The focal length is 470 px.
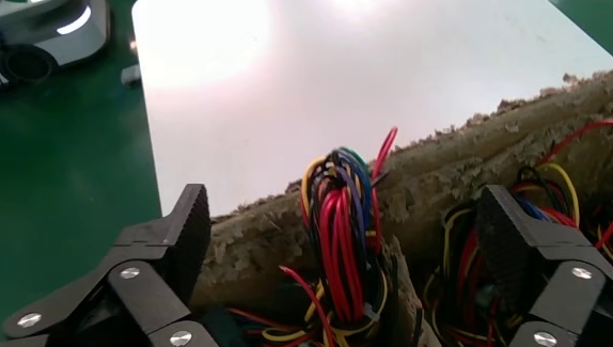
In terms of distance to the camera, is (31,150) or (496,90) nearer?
(496,90)

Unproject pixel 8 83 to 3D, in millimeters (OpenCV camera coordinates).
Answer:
(-1202, -362, 1881)

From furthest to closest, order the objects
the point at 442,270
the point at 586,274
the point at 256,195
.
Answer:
the point at 256,195 → the point at 442,270 → the point at 586,274

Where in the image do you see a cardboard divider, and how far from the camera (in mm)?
[407,328], 175 mm

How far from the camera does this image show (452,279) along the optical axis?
22.9cm

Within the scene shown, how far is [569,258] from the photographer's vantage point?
10.8 centimetres

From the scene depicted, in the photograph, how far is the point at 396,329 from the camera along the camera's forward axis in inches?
7.14

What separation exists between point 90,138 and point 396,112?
1412mm

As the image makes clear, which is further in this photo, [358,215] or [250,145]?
[250,145]

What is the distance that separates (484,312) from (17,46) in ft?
6.505

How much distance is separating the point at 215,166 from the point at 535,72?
0.400 meters

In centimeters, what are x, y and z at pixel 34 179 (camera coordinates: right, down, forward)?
(-93.7, 2.2, 161.0)

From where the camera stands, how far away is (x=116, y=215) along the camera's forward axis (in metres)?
1.434

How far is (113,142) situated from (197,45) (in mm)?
1035

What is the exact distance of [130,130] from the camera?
162.9 centimetres

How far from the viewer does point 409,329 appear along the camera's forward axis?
0.173 meters

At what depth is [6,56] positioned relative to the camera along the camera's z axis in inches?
69.17

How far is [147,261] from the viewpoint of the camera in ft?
0.368
